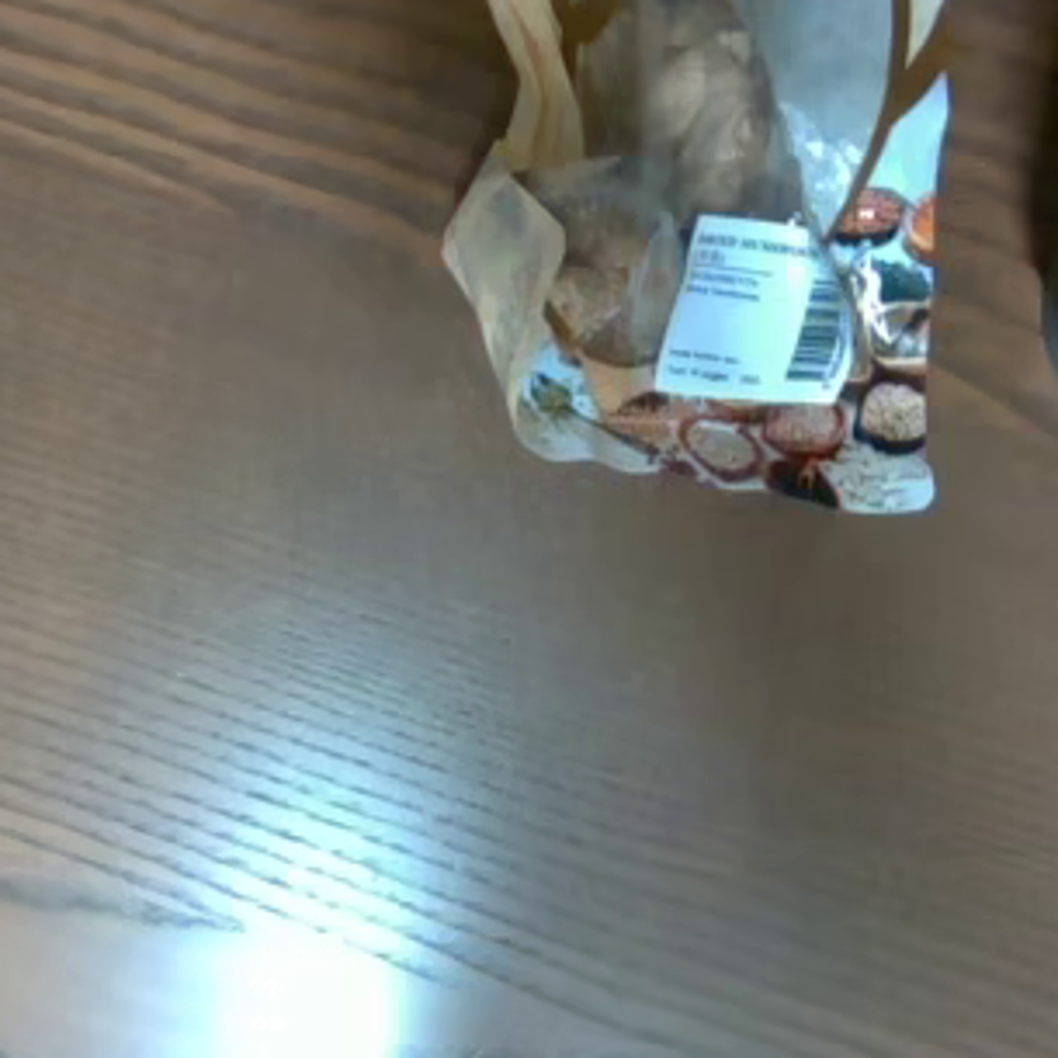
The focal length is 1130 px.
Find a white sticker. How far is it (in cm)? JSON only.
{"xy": [757, 338], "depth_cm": 25.8}
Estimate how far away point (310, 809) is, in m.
0.299
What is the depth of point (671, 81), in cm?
23.5
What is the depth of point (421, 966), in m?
0.302
